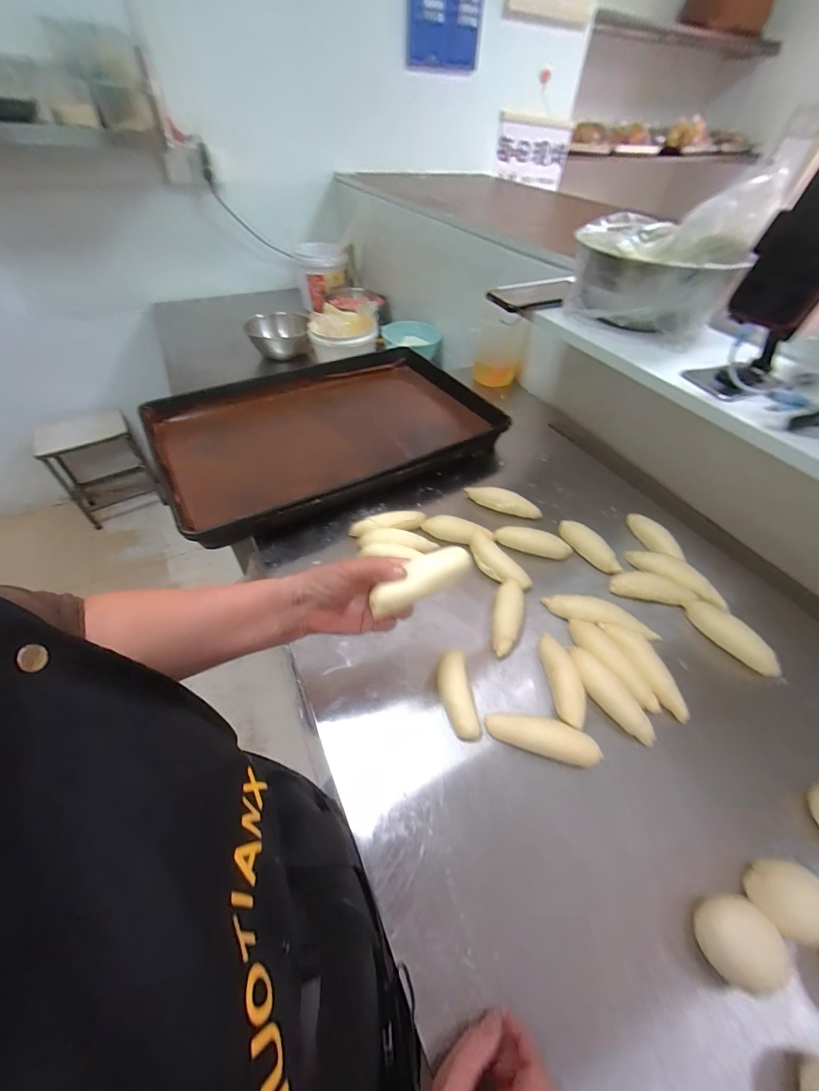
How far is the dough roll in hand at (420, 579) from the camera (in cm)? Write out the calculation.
Opposite edges: (370, 610), (467, 551)
True span: about 10.5 cm
Span in the image = sqrt((467 - 370)^2 + (610 - 551)^2) = 114 px
Focal length: about 390 px
Depth = focal length * true span / span in the image = 390 * 10.5 / 114 = 35.9 cm
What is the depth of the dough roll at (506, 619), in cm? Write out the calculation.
Opposite edges: (512, 581), (501, 659)
True span: about 10.3 cm
Span in the image = sqrt((512 - 501)^2 + (659 - 581)^2) = 79 px
Depth = focal length * true span / span in the image = 390 * 10.3 / 79 = 50.8 cm
